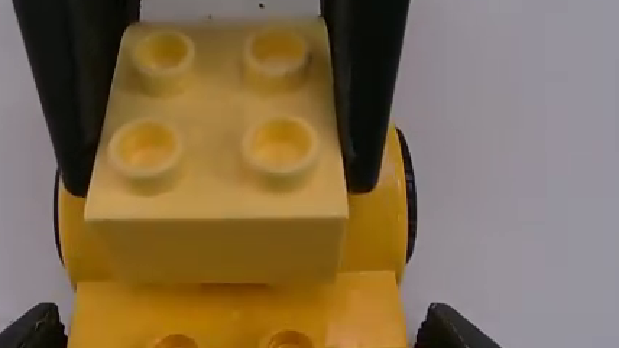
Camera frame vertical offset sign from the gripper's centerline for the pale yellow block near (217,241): up
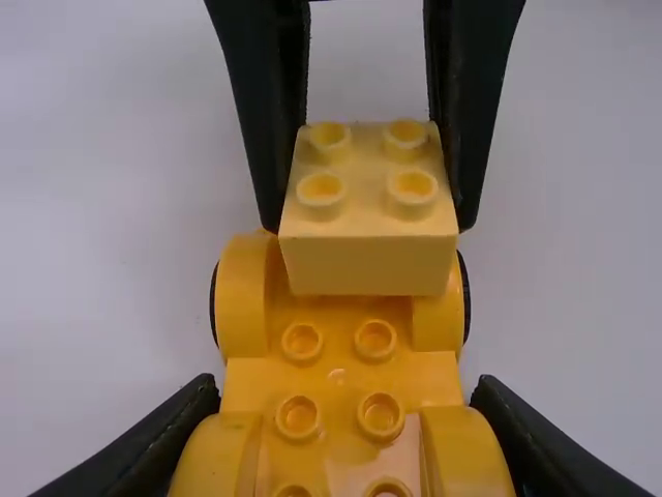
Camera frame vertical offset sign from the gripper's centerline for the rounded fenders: up
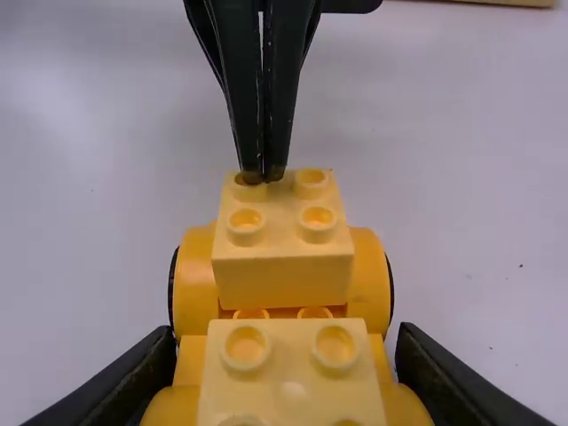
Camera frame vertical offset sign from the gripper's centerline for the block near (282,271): up
